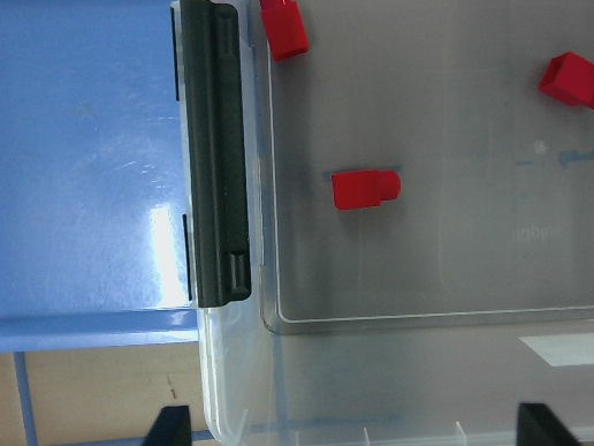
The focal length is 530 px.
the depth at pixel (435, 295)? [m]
Around 0.50 m
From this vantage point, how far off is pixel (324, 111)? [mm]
Around 477 mm
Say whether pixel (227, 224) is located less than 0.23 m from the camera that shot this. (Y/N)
N
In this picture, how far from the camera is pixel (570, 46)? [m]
Around 0.47 m
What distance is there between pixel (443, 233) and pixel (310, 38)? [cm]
Around 22 cm
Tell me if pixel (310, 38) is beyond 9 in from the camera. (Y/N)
Y
